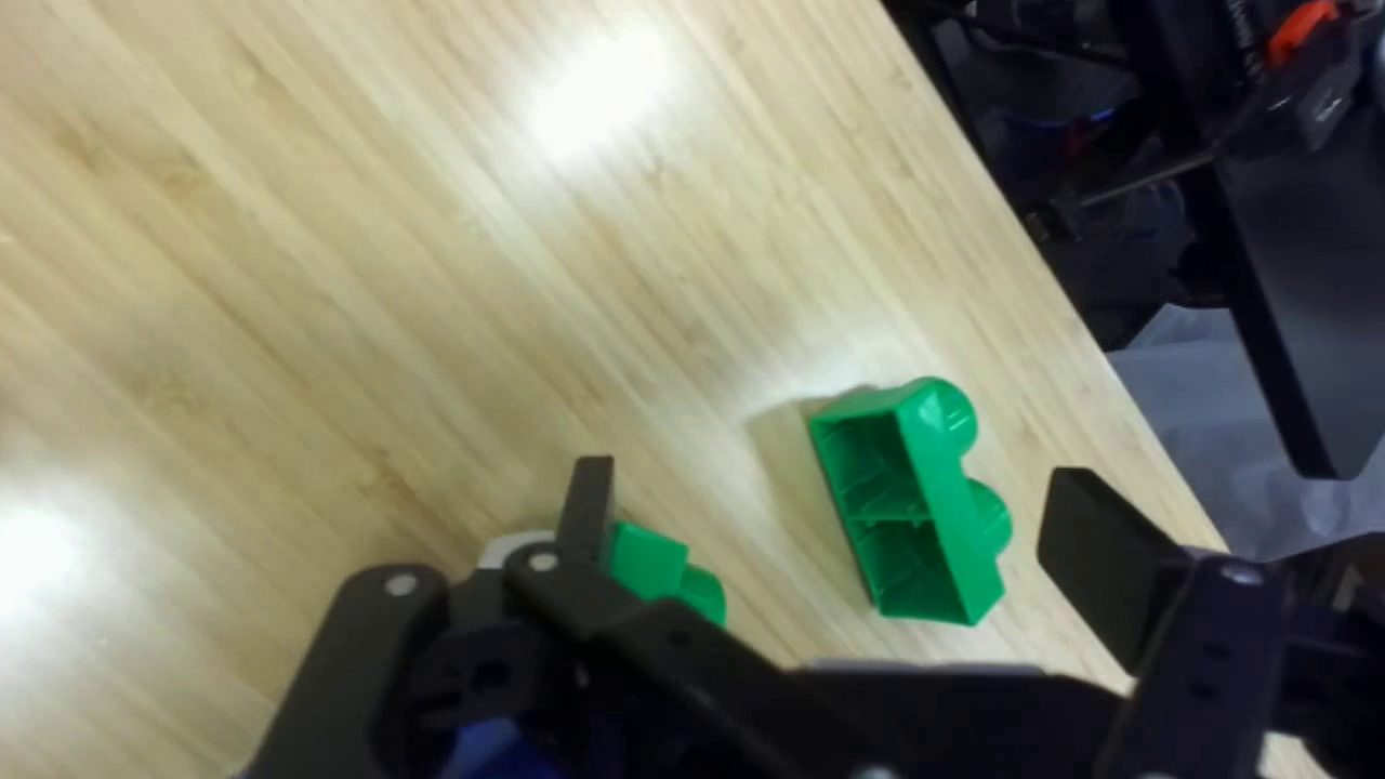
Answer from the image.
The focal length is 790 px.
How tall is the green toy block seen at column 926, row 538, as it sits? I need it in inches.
1.2 inches
